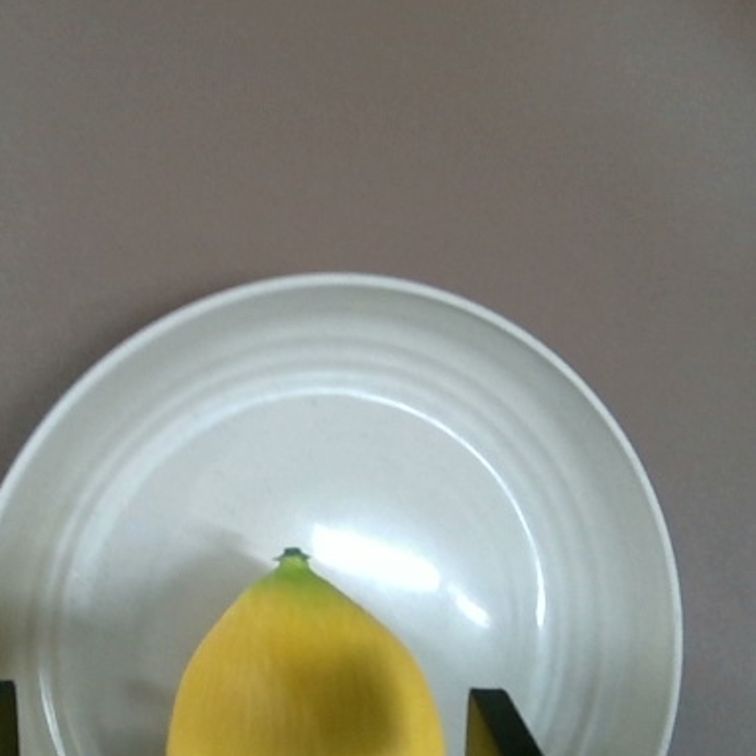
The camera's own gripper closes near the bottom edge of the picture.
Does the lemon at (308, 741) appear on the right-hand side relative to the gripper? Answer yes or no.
yes
